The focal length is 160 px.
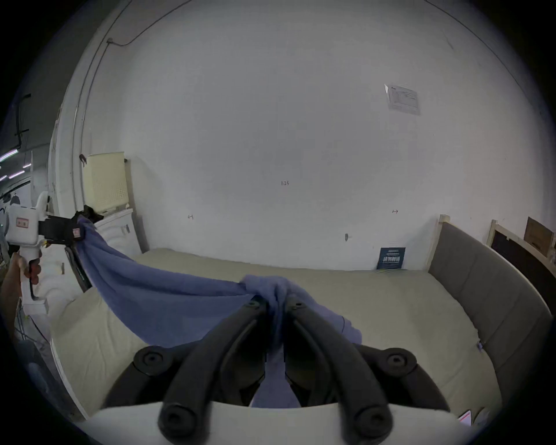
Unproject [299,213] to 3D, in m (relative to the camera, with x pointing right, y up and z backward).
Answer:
(0.113, 0.052, -0.861)

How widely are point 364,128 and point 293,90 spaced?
0.412 meters

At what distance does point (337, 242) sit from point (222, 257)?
735 millimetres

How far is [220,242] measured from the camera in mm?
1012

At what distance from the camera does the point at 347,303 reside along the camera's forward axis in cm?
60.2

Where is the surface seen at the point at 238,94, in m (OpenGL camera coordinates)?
(-0.224, 0.717, -0.723)

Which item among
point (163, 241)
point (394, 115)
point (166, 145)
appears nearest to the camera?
point (394, 115)

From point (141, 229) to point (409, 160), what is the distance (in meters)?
2.073

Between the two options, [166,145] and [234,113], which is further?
[166,145]

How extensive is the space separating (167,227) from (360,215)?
1.326 m

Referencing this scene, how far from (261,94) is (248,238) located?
831 millimetres

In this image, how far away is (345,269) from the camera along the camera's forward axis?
0.881 m

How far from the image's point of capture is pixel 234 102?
74.1 cm

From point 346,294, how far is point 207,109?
124.5 cm

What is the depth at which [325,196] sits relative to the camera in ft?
2.656

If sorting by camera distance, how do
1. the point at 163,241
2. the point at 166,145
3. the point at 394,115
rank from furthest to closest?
the point at 163,241
the point at 166,145
the point at 394,115

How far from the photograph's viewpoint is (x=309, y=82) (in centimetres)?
64.1

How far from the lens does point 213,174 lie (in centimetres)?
89.2

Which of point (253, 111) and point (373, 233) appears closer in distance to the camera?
point (253, 111)

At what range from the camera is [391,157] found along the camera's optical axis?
0.678 m

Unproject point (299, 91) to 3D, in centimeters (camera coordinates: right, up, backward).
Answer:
(11.2, 67.4, -66.9)

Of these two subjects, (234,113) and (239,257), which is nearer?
(234,113)

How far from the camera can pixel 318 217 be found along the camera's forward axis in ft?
2.782
